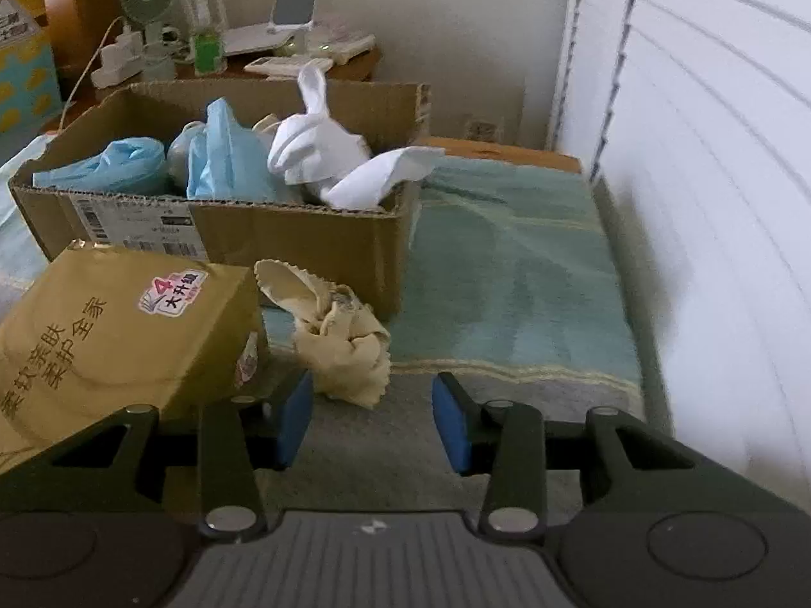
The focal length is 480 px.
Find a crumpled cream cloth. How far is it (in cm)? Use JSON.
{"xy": [343, 342], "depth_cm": 19.1}
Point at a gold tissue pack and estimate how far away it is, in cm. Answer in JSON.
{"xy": [109, 342], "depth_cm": 13.9}
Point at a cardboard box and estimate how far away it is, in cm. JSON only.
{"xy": [288, 227], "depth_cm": 19.3}
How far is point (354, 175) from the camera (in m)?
0.198
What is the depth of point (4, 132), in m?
0.660
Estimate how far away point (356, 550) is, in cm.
5.1
